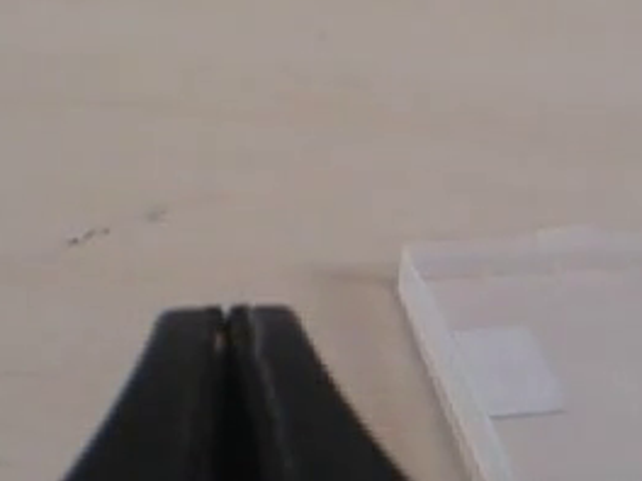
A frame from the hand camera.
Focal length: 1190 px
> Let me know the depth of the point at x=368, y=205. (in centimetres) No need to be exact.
41 cm
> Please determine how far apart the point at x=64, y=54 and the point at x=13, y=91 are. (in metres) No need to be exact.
0.03 m
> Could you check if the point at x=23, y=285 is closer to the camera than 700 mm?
yes
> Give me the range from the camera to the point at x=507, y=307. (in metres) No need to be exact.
0.39 m
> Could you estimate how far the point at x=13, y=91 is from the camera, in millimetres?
432 mm
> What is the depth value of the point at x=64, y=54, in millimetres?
454 mm
